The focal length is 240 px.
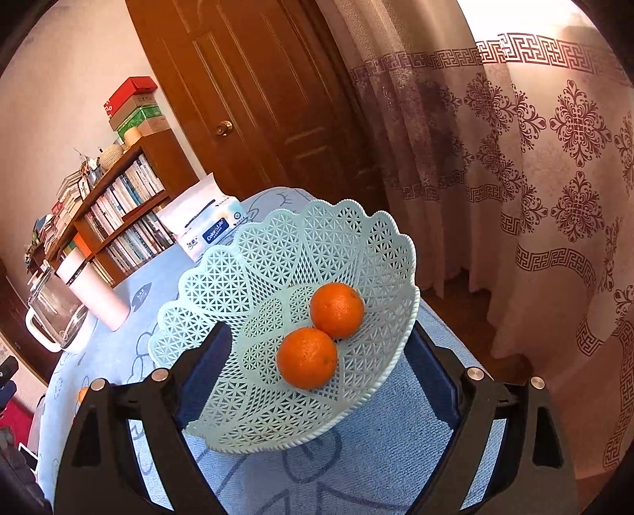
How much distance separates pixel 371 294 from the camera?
0.539ft

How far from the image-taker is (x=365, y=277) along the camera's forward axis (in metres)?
0.176

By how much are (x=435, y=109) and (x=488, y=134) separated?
167 millimetres

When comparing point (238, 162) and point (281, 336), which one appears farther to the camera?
point (238, 162)

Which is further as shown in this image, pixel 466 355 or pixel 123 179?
pixel 123 179

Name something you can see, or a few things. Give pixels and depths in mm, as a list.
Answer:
- pale lattice basket [221, 285]: 210 mm

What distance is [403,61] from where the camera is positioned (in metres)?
0.436

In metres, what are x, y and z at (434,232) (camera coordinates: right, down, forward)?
(0.398, -0.090, 0.737)

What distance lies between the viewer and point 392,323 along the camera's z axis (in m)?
0.119

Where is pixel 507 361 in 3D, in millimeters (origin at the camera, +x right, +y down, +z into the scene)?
(619, 326, 546)

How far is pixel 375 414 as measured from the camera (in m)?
0.120

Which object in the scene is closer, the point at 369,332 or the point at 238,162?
the point at 369,332

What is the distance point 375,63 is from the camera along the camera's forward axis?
0.491 meters

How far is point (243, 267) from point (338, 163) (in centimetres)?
96.4

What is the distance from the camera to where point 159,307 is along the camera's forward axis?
312 mm

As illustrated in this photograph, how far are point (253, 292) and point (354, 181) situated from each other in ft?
3.287

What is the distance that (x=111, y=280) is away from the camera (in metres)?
1.190

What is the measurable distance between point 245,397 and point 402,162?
28.70 inches
